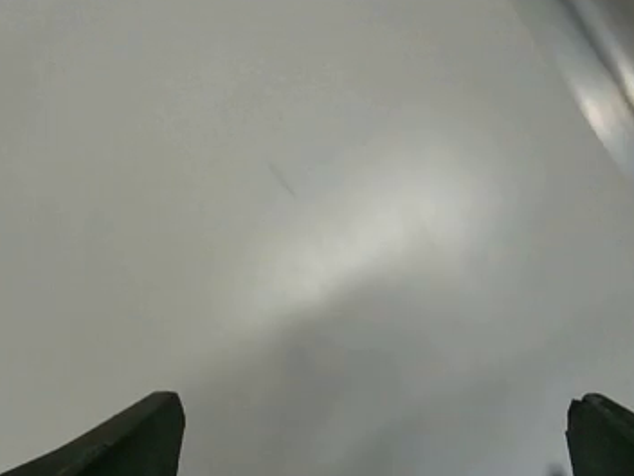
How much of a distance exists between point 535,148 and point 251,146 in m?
0.125

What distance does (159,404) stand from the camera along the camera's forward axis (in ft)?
0.446

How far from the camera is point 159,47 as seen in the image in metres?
0.324

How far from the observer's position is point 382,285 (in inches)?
12.13

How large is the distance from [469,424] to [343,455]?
0.186 feet

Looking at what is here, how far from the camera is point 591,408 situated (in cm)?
12.6

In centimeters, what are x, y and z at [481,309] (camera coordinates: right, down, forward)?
(7.2, 3.1, 30.4)

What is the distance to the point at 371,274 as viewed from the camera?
1.013 feet

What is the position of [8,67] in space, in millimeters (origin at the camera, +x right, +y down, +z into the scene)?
(-133, -73, 327)

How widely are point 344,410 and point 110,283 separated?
115mm

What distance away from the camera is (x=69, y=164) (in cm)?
32.2

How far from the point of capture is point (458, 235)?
308mm

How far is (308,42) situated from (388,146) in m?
0.057

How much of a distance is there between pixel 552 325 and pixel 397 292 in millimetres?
70

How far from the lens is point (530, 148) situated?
30.9 cm

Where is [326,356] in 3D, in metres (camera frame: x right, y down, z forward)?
(0.005, 0.052, 0.307)

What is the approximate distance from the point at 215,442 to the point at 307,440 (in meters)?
0.040

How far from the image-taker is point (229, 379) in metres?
0.309
